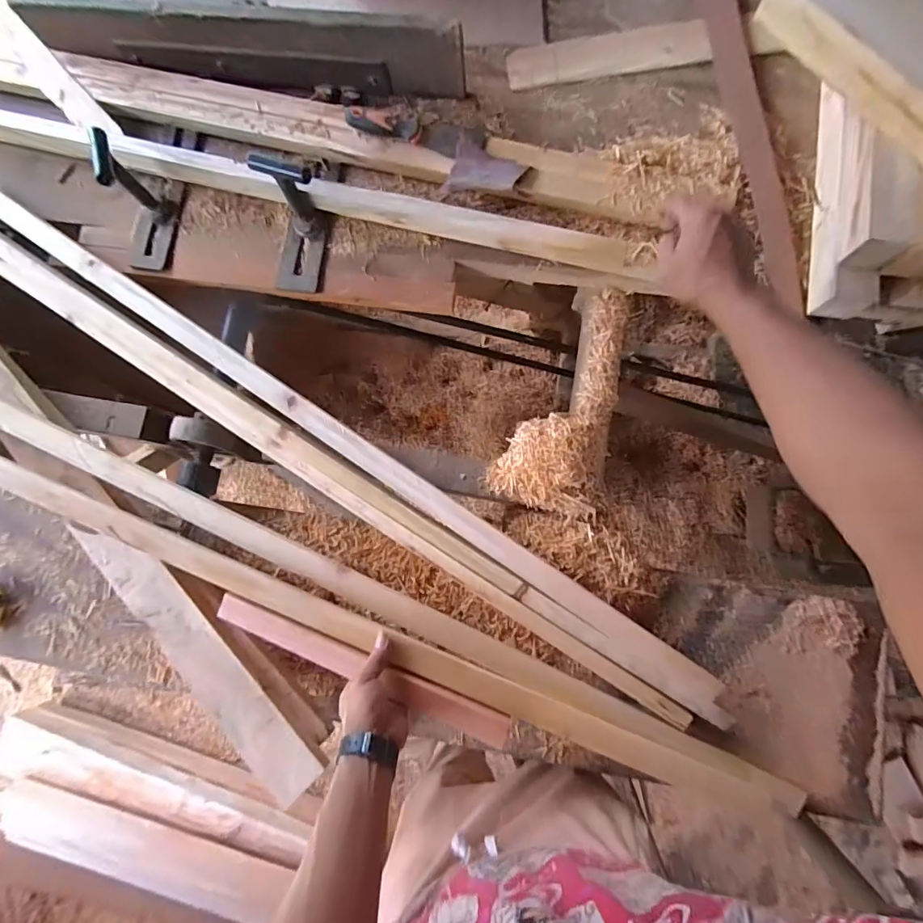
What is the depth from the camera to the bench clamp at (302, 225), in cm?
61.1
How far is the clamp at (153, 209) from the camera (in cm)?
64.4
